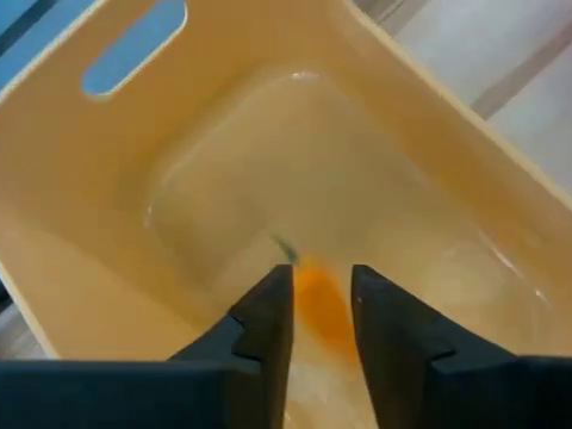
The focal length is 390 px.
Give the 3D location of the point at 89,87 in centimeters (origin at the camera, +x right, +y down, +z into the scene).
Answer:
(-7.2, -4.7, 14.3)

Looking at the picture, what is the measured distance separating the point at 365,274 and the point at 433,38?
139mm

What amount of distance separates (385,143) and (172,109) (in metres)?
0.095

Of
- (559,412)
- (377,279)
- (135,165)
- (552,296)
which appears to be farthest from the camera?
(135,165)

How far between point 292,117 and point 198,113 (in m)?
0.044

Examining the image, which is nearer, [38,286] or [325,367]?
[38,286]

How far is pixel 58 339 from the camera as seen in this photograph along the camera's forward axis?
0.108 meters

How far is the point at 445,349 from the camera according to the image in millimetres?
60

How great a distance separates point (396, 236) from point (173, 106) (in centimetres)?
11.1

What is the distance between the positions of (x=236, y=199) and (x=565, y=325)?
0.471 feet

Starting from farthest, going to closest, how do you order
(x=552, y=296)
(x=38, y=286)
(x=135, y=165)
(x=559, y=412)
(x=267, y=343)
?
(x=135, y=165) > (x=552, y=296) > (x=38, y=286) > (x=267, y=343) > (x=559, y=412)

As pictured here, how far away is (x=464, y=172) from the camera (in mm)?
141

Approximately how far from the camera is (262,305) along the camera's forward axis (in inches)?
3.02

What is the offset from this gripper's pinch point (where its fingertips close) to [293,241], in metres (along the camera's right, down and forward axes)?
(-0.008, -0.008, 0.065)

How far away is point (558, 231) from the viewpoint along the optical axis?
0.391 ft

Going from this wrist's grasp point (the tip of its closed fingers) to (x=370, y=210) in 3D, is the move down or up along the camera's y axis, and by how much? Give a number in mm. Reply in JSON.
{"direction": "up", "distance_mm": 22}

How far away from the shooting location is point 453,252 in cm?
16.0

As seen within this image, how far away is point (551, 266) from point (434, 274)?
4.2 cm

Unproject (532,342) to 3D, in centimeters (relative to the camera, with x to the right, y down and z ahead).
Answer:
(9.7, 5.0, 14.9)

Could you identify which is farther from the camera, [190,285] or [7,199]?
[190,285]

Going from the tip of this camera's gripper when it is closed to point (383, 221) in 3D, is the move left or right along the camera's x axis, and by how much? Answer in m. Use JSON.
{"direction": "right", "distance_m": 0.031}

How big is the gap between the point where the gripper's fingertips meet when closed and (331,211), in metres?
0.068

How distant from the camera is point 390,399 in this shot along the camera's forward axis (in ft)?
0.239

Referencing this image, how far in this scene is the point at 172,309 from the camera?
0.544ft

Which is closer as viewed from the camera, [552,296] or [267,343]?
[267,343]

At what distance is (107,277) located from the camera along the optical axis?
0.146 metres

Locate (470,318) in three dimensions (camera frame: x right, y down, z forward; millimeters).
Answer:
(75, 42, 155)
